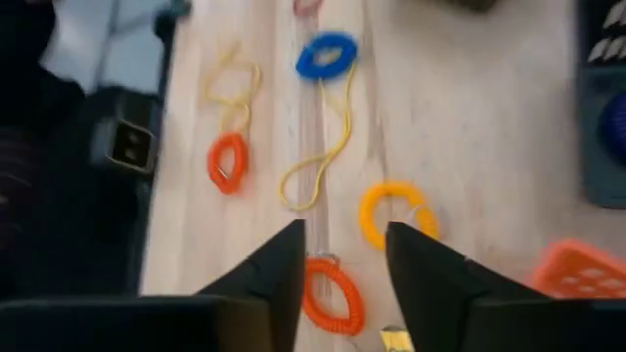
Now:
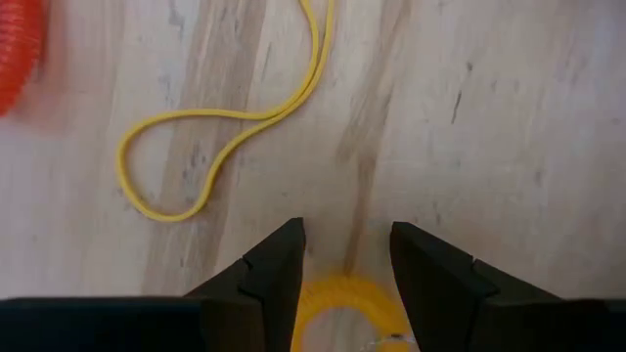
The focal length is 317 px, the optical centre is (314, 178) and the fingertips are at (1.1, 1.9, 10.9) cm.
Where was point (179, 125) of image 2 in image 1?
[300, 170]
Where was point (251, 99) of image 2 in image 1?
[326, 149]
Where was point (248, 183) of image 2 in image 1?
[333, 183]
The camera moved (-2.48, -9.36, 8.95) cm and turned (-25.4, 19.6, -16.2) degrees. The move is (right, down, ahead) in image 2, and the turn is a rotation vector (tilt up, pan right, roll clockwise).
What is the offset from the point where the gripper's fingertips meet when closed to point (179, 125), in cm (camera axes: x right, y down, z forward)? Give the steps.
In image 1: (300, 170)
Lens distortion: small
With the camera's turn undone = (300, 170) rotated by (25.4, -19.6, 16.2) degrees = (202, -12)
Shift in y = -12 - 125 = -137 px
Pixels from centre = -12 - 178 = -190 px
Depth = (focal length * move down - pixels from centre * move ahead) / shift = (317 * (-9.36) - (-190) * 8.95) / (-137) = (-2967.12 - (-1700.5)) / (-137) = -1266.62 / (-137) = 9.2 cm
Right of the camera = (x - centre x) * depth / focal length = (179 - 314) * 9.2 / 317 = -3.9 cm
Down from the camera = (y - centre y) * depth / focal length = (125 - 178) * 9.2 / 317 = -1.5 cm
Offset = (right, down, depth) - fingertips = (-3.9, -1.5, 9.2) - (1.1, 1.9, 10.9) = (-5.0, -3.4, -1.7) cm
Would closing now pinch that exact spot? no
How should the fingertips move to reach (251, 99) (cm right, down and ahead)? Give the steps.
In image 1: (326, 149)
Lens distortion: small
With the camera's turn undone = (326, 149) rotated by (25.4, -19.6, 16.2) degrees = (240, -26)
Shift in y = -26 - 99 = -125 px
Pixels from centre = -26 - 178 = -204 px
Depth = (focal length * move down - pixels from centre * move ahead) / shift = (317 * (-9.36) - (-204) * 8.95) / (-125) = (-2967.12 - (-1825.8)) / (-125) = -1141.32 / (-125) = 9.1 cm
Right of the camera = (x - centre x) * depth / focal length = (251 - 314) * 9.1 / 317 = -1.8 cm
Down from the camera = (y - centre y) * depth / focal length = (99 - 178) * 9.1 / 317 = -2.3 cm
Offset = (right, down, depth) - fingertips = (-1.8, -2.3, 9.1) - (1.1, 1.9, 10.9) = (-2.9, -4.2, -1.8) cm
Would closing now pinch that exact spot? no
